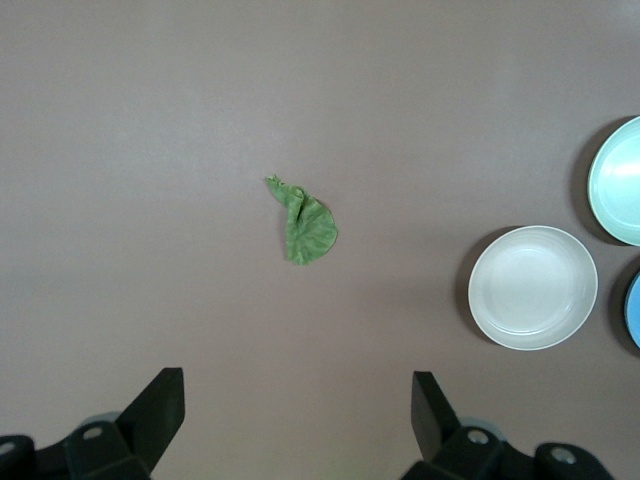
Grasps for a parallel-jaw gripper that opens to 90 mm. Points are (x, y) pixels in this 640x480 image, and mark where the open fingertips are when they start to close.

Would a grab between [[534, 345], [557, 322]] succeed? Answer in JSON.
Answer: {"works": false, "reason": "too_narrow"}

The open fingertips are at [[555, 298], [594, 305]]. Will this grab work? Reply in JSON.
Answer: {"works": true}

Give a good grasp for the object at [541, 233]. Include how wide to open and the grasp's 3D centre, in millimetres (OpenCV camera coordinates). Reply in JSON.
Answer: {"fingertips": [[535, 321], [556, 346]], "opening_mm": 56, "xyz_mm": [360, 145, 621]}

